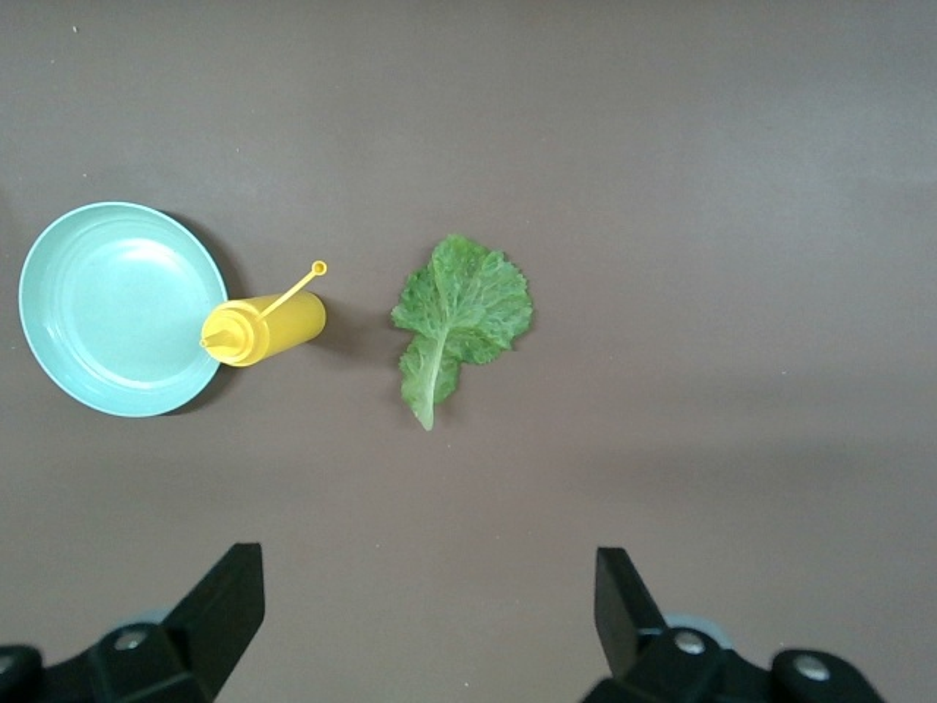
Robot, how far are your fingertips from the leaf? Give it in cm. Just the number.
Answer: 36.4
